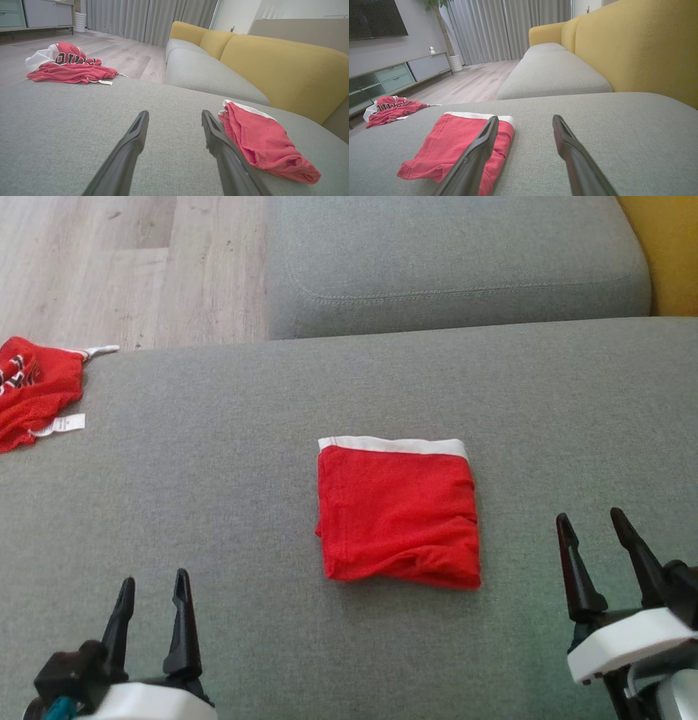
> Is the garment at (x=259, y=138) or the surface at (x=273, y=15) the nearer one?
A: the surface at (x=273, y=15)
B: the garment at (x=259, y=138)
B
> How far back from the lens is the surface at (x=160, y=9)?
A: 3.142 meters
B: 1.648 meters
A
> Which one is more distant from the lens: the surface at (x=309, y=177) or the surface at (x=50, y=183)?
A: the surface at (x=50, y=183)
B: the surface at (x=309, y=177)
B
> Farther one, the surface at (x=165, y=20) or the surface at (x=178, y=183)?
A: the surface at (x=178, y=183)
B: the surface at (x=165, y=20)
B
